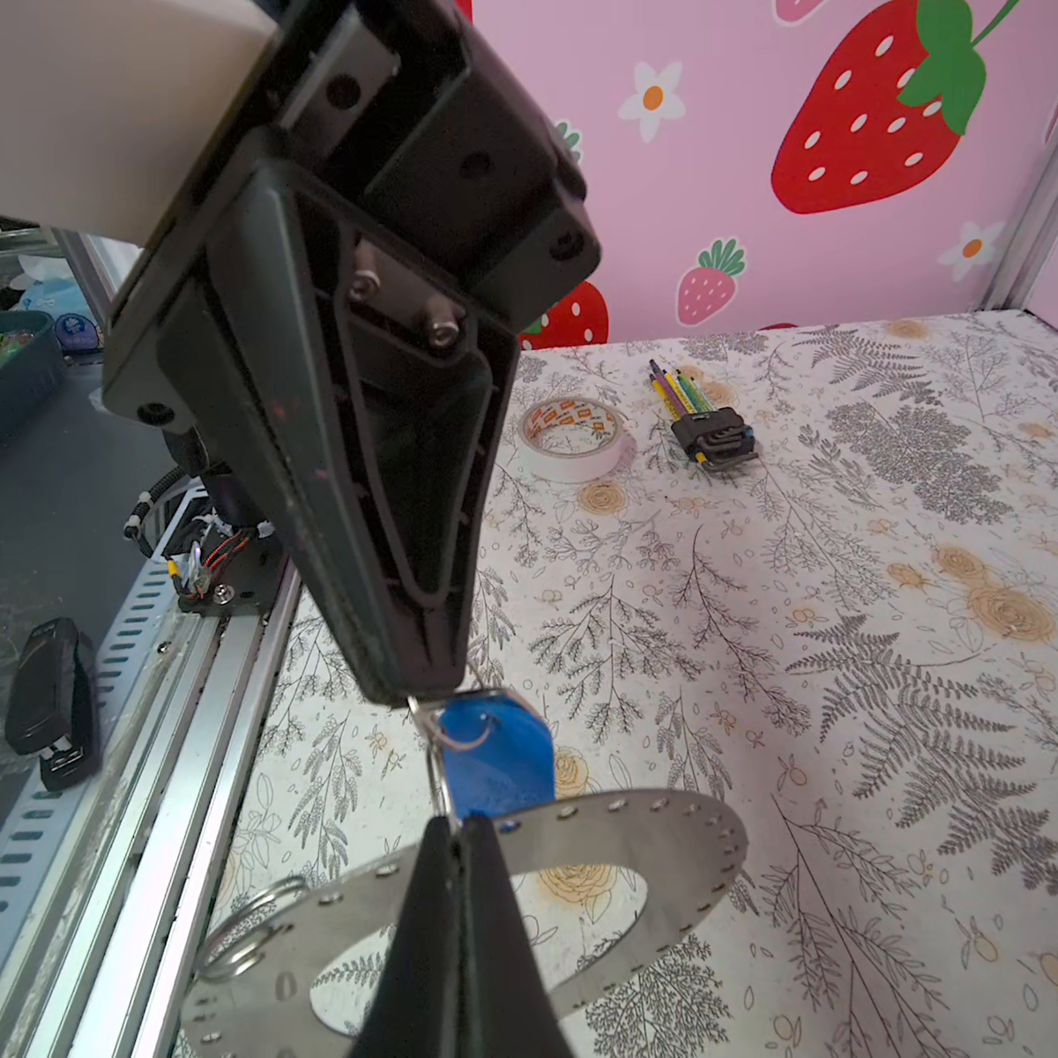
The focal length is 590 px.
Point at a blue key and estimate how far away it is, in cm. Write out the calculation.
Pixel: (495, 750)
Edges: (485, 690), (510, 813)
Apparent span = √((510 − 485)² + (813 − 690)²) = 126 px
Actual span ≈ 2.2 cm
Depth = focal length × actual span ÷ apparent span = 590 × 2.2 ÷ 126 = 10.3 cm
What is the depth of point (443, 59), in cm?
10.1
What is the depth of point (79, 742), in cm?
35.5
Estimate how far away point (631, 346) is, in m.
0.652
